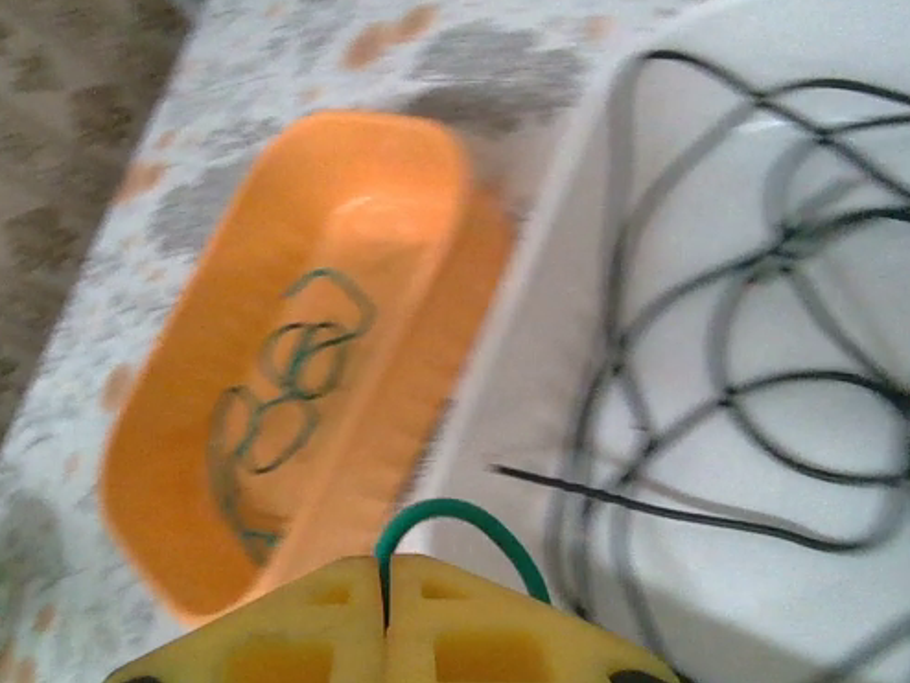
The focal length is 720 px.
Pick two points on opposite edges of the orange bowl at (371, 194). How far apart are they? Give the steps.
Physical size: about 23.8 cm
Edges: (174, 613), (437, 123)
Size in pixels = sqrt((437 - 174)^2 + (613 - 123)^2) = 556 px
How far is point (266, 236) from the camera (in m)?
0.41
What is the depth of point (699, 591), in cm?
23.9
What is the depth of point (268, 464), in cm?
39.2
